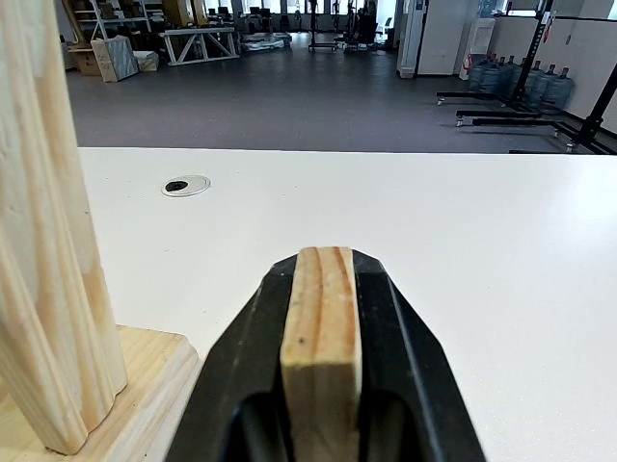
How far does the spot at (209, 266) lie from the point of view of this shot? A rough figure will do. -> ~25 cm.
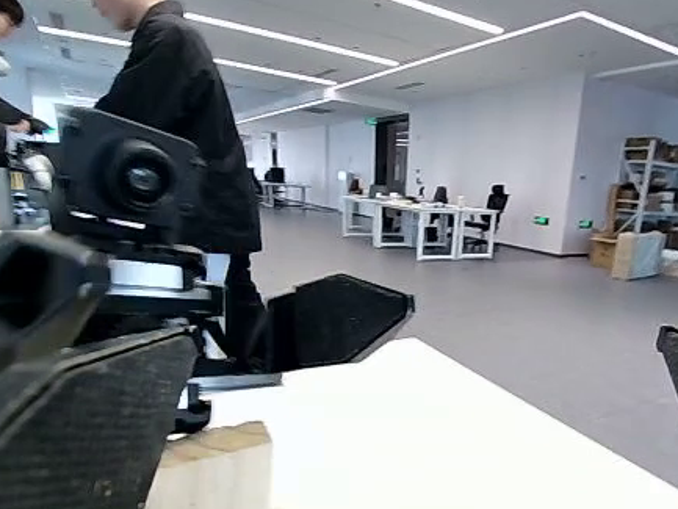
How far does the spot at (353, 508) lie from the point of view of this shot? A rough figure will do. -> ~44 cm.
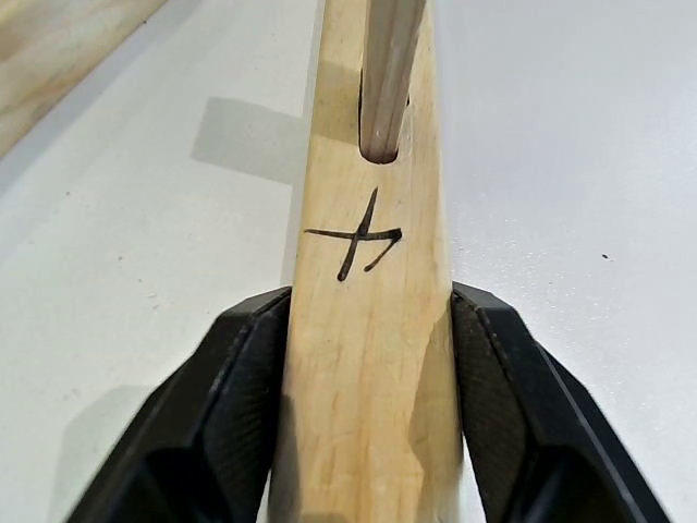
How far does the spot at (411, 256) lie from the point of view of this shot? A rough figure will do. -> ~9 cm.
